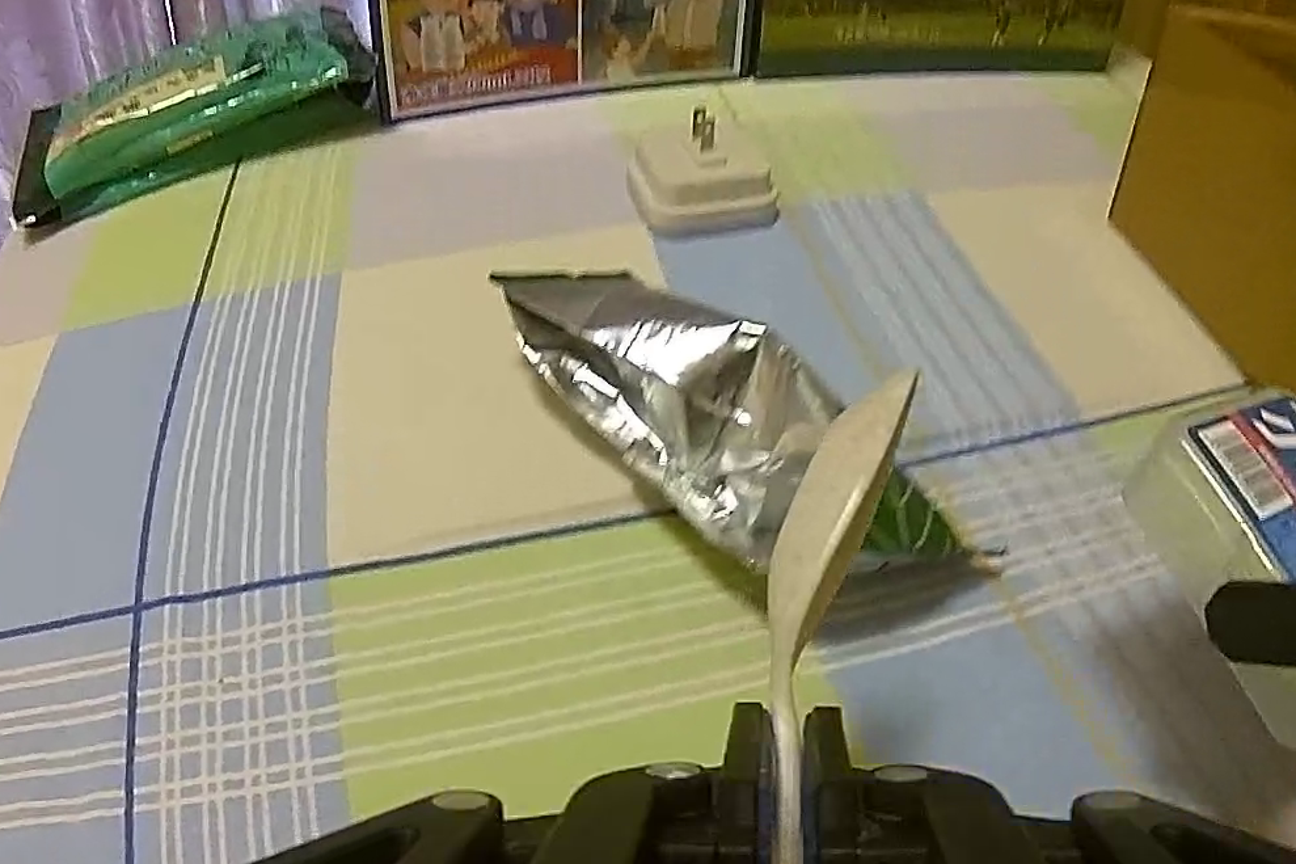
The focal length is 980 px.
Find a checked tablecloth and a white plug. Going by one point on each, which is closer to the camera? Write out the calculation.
Checked tablecloth: pixel (278, 387), depth ≈ 35.2 cm
White plug: pixel (704, 177), depth ≈ 43.1 cm
Comparison: 35.2 < 43.1
Closer to the camera: checked tablecloth
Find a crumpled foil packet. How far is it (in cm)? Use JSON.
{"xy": [671, 400], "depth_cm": 32.0}
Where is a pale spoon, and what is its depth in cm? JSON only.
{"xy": [848, 492], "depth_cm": 15.5}
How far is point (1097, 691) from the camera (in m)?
0.298
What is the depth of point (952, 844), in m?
0.086
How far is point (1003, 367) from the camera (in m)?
0.405
